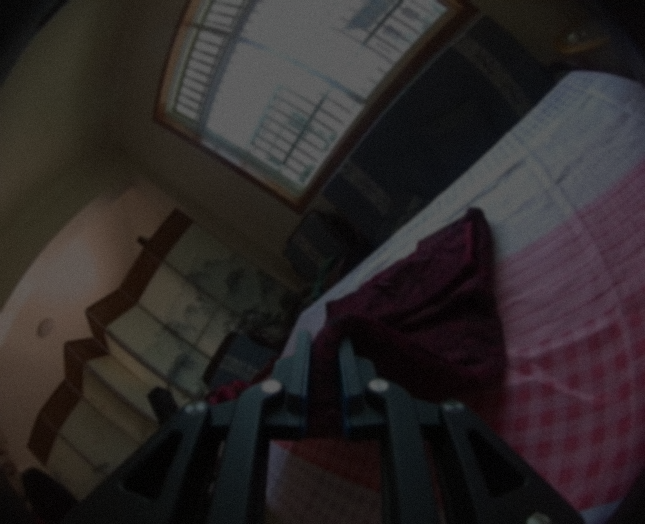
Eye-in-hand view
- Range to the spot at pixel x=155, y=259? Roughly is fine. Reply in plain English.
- Looks like 2.0 m.
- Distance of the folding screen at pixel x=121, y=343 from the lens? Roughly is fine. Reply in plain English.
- Its depth is about 1.4 m.
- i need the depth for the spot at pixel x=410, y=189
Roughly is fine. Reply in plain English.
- Somewhere near 1.3 m.
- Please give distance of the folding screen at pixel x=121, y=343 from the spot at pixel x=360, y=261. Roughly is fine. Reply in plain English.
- Looks like 1.9 m.
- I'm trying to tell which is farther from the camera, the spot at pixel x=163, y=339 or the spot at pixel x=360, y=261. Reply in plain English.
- That's the spot at pixel x=163, y=339.
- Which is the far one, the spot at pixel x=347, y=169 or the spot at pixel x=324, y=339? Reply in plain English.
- That would be the spot at pixel x=347, y=169.
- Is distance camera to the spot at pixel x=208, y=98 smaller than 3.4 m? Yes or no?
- yes
